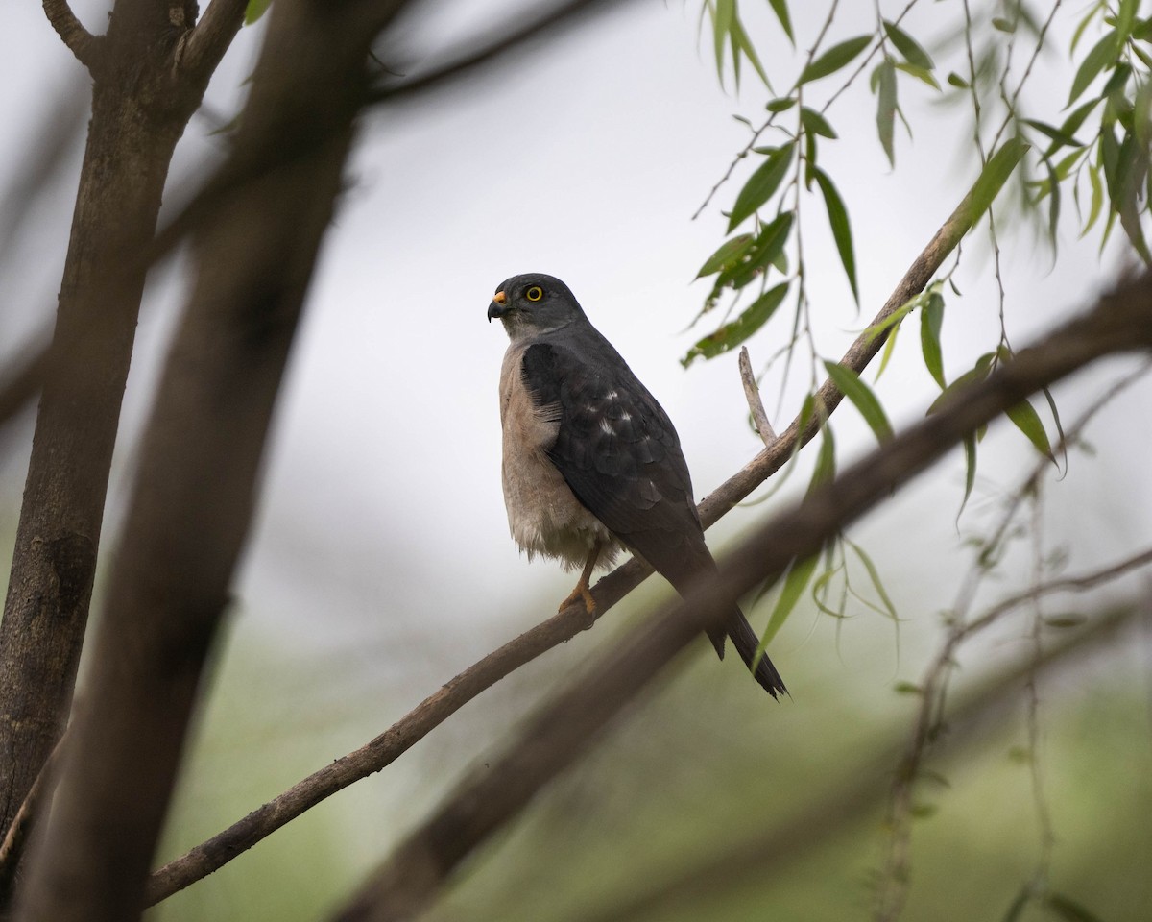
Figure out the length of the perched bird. roughly 29.0 centimetres
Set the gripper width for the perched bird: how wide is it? roughly 10.8 centimetres
